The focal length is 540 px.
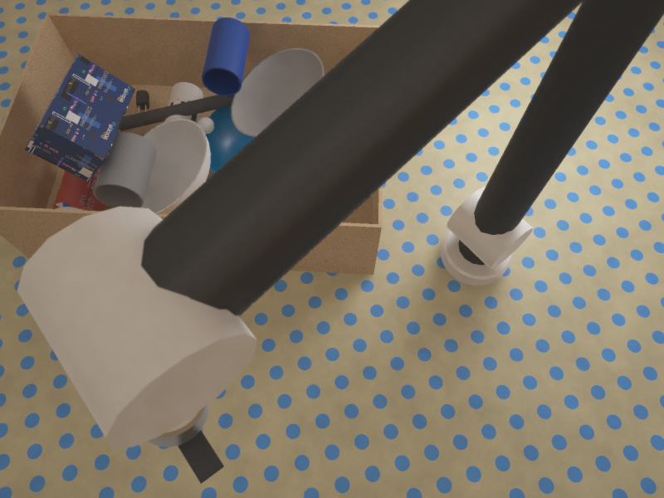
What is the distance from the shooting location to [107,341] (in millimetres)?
249

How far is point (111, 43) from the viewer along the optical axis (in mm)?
1001

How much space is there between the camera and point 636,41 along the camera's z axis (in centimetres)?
48.6

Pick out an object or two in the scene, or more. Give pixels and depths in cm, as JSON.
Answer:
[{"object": "mug", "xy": [125, 172], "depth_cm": 81.5}, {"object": "charger", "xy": [142, 100], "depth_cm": 104.8}, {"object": "box", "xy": [81, 119], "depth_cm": 78.9}]

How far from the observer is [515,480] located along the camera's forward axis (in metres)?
0.77

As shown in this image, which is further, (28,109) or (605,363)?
(28,109)

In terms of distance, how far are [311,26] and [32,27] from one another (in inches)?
26.30

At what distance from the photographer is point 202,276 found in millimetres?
266

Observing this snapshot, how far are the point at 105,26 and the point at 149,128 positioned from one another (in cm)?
19.1

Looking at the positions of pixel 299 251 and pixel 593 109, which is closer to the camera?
pixel 299 251

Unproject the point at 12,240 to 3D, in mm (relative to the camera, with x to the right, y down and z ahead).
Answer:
(-518, -14, 869)

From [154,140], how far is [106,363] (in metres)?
0.76

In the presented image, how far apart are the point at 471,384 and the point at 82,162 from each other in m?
0.68

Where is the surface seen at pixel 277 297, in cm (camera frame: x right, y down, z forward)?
(-9.1, 8.1, 89.7)

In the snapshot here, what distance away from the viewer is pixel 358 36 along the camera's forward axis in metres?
0.95

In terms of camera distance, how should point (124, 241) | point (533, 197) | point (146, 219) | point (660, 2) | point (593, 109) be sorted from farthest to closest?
1. point (533, 197)
2. point (593, 109)
3. point (660, 2)
4. point (146, 219)
5. point (124, 241)

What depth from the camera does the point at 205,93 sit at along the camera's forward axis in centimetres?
108.7

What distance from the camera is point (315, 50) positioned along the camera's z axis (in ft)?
3.24
